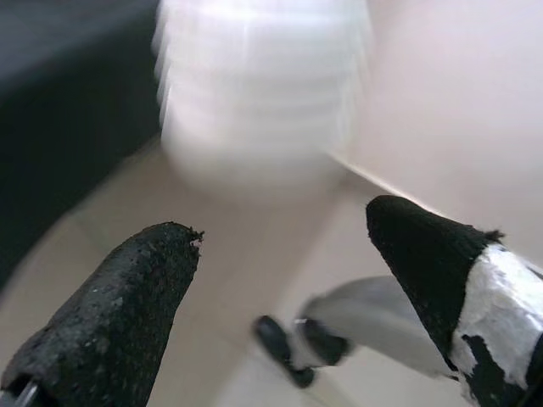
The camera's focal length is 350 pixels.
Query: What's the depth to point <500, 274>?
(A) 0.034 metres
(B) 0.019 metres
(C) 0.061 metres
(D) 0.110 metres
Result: C
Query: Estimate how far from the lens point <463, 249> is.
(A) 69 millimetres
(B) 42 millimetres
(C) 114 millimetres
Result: A
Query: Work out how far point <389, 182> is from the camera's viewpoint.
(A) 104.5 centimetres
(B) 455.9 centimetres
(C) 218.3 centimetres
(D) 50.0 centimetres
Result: A
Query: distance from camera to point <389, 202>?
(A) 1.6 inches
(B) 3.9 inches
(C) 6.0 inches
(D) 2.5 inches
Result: B
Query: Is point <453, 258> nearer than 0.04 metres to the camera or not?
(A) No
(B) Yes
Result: A
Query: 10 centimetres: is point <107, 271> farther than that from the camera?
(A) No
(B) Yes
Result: A
